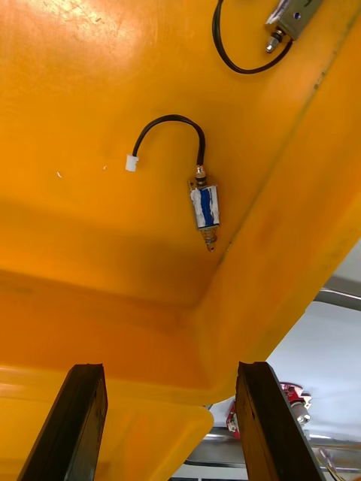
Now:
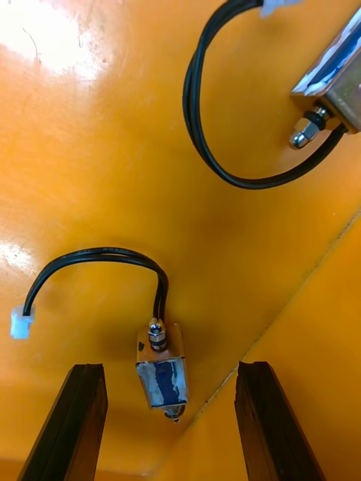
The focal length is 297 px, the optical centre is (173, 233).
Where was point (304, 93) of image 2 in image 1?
[270, 23]
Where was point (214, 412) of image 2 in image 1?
[236, 246]
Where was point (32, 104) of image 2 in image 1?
[134, 42]
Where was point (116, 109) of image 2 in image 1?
[175, 42]
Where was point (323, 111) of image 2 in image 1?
[280, 31]
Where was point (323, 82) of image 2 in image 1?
[278, 15]
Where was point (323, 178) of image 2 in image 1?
[288, 75]
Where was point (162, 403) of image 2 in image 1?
[204, 225]
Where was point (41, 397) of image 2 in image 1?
[129, 238]
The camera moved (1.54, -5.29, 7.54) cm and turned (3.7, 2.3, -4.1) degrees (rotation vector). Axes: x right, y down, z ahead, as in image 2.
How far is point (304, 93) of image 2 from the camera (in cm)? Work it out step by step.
In image 1: (270, 23)
Lens distortion: small
With the camera's turn undone = (270, 23) rotated by (-3.7, -2.3, 4.1) degrees = (267, 59)
Disparity in x = 267 − 304 = -37 px
Pixels from centre = 267 − 173 = 94 px
Depth = (focal length × move right − pixels from centre × move ahead) ÷ disparity = (297 × 1.54 − 94 × 7.54) ÷ (-37) = (457.38 − 708.76) ÷ (-37) = -251.38 ÷ (-37) = 6.8 cm
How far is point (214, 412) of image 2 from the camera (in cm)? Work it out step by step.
In image 1: (236, 246)
Lens distortion: small
With the camera's turn undone = (236, 246) rotated by (-3.7, -2.3, 4.1) degrees = (222, 269)
Disparity in y = 269 − 412 = -143 px
Pixels from centre = 269 − 233 = 36 px
Depth = (focal length × move down − pixels from centre × move ahead) ÷ disparity = (297 × (-5.29) − 36 × 7.54) ÷ (-143) = (-1571.13 − 271.44) ÷ (-143) = -1842.57 ÷ (-143) = 12.9 cm
